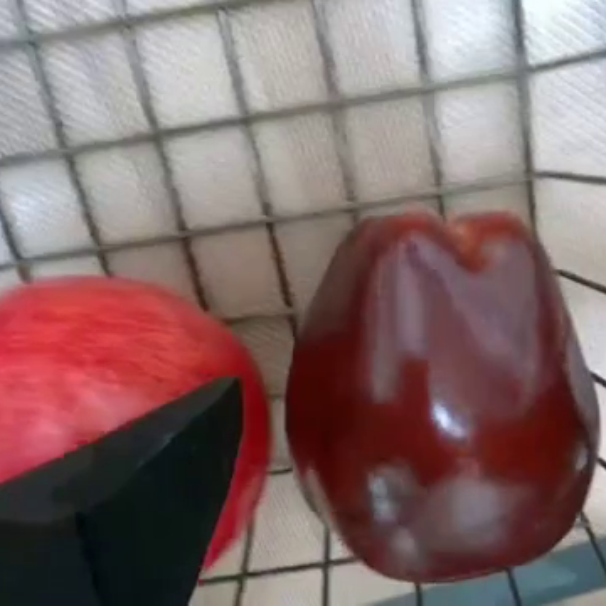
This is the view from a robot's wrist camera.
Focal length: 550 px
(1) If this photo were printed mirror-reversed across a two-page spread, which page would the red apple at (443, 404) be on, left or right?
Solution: left
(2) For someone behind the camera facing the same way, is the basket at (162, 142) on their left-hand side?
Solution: yes
